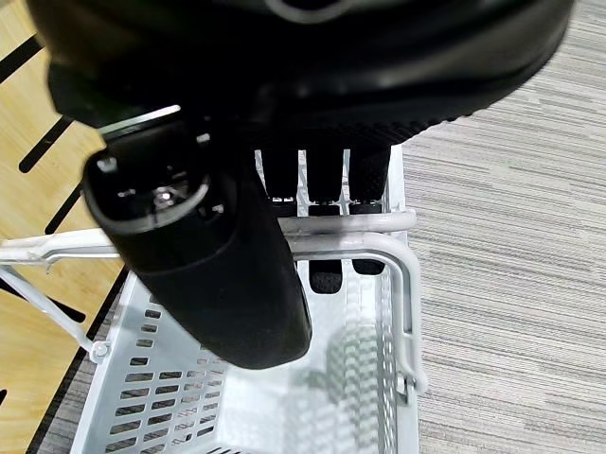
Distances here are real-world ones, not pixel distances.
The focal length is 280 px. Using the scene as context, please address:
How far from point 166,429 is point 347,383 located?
0.253m

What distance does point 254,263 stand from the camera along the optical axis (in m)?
0.064

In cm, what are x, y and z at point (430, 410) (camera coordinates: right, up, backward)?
(24.1, -33.0, -54.2)

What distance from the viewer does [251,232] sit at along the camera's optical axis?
2.42 inches

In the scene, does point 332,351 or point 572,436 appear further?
point 572,436

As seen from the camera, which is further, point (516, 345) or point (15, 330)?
point (516, 345)

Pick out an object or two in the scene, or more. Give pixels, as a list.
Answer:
- white basket (170, 377)

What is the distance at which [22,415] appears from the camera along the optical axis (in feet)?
1.359

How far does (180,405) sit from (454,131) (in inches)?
40.77

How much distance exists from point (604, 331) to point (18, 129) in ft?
3.632

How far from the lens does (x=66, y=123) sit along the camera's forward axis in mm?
415

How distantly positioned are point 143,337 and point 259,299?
26.5 cm

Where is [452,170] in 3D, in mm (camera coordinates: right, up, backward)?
(447, 195, -858)

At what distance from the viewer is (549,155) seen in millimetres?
896

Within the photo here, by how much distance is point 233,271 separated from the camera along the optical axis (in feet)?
0.203

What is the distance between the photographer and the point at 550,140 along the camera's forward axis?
3.054 ft

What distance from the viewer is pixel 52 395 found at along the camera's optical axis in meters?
0.469

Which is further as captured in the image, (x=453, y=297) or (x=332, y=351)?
(x=453, y=297)
